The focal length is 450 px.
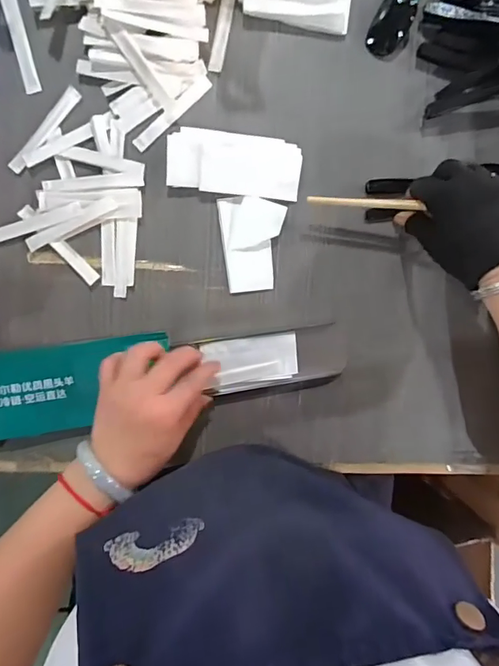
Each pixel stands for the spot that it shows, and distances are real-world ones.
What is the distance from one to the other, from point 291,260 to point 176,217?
121mm

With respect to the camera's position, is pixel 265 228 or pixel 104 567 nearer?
pixel 104 567

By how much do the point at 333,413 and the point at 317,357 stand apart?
0.203 feet

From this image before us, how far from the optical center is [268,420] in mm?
464

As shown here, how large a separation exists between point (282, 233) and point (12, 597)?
37.9 centimetres

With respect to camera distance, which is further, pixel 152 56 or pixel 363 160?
pixel 363 160

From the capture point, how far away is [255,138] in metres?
0.43

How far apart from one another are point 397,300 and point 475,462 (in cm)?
19.5

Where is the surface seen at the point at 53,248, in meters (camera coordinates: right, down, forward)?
(-0.181, -0.078, 0.419)

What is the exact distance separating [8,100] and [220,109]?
0.621 ft

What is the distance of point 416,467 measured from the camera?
0.49 metres

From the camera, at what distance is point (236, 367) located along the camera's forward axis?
0.45 m

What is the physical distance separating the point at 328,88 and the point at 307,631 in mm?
443

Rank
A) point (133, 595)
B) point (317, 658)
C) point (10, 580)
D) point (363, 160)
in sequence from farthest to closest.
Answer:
point (363, 160) → point (10, 580) → point (133, 595) → point (317, 658)

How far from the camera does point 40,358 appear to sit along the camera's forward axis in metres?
0.43

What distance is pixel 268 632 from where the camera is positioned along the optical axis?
22.9 centimetres

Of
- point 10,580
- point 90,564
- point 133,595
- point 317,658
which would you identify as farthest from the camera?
point 10,580

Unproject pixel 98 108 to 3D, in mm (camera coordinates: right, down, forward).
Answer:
(-137, -205, 415)

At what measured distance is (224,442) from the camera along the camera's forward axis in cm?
45.9

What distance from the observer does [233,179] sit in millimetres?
431

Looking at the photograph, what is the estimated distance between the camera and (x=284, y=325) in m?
0.46

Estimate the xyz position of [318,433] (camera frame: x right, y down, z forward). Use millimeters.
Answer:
(72, 104, 469)

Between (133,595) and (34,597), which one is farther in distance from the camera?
(34,597)
